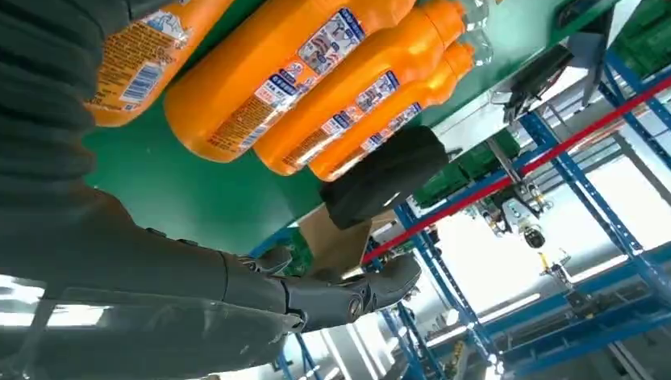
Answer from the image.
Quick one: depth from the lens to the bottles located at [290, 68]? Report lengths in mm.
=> 296mm
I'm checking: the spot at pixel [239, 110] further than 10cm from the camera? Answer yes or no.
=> Yes
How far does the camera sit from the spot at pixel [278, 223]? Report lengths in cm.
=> 86.1cm
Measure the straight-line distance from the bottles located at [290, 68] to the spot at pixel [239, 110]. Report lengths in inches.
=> 2.3in
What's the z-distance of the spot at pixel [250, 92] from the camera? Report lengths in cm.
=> 29.8cm
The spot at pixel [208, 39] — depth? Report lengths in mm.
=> 304mm
